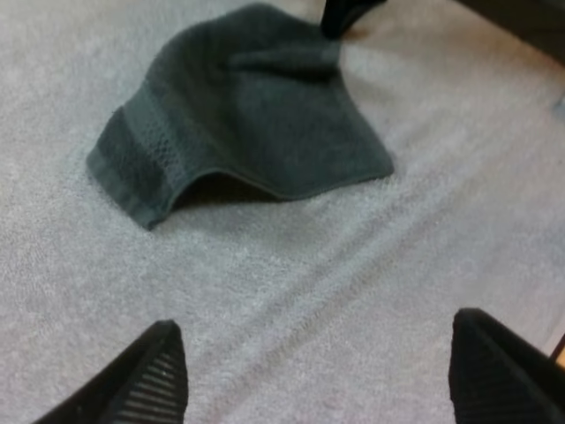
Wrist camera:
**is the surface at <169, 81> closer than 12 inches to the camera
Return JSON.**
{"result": false}

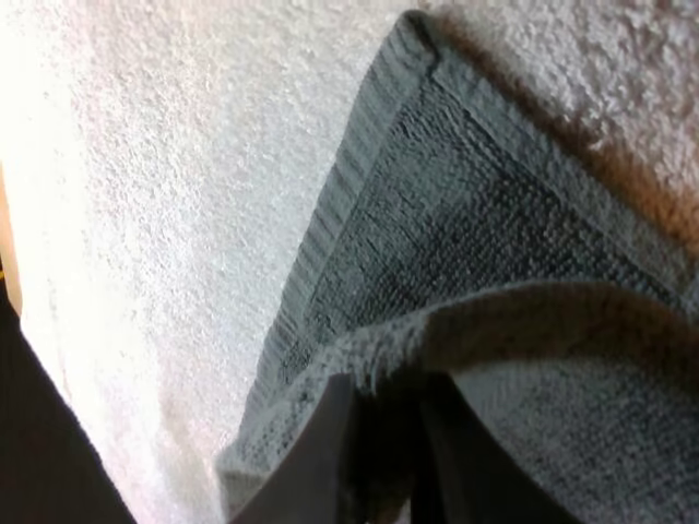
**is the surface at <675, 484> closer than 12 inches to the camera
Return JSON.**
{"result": true}

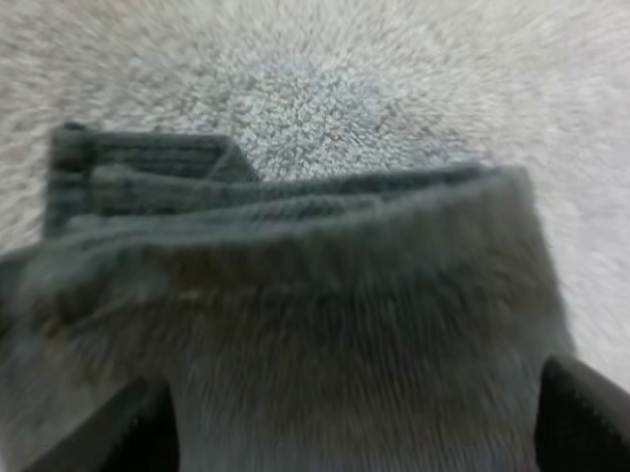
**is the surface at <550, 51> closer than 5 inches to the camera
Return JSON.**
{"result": false}

